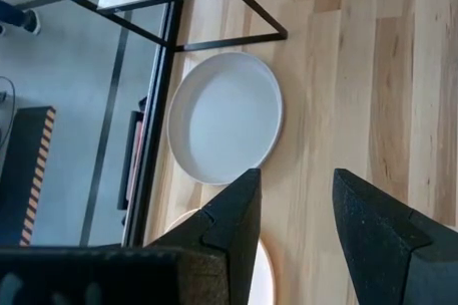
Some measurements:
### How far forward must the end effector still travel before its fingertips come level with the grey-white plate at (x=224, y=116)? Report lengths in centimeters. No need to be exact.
34 cm

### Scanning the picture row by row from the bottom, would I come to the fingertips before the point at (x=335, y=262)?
no

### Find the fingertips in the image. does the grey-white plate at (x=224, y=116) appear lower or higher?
higher

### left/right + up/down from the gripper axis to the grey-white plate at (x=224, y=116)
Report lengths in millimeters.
78 mm to the left, 89 mm down

